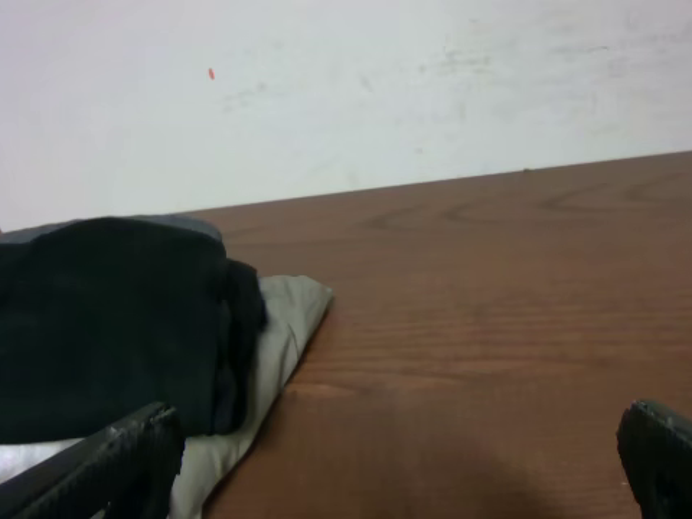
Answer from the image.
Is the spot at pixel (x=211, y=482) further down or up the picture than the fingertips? down
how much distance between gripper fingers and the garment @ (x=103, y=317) 227 mm
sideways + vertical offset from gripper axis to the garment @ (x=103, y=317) left 163 mm, down 68 mm
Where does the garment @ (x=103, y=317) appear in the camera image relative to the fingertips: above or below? above
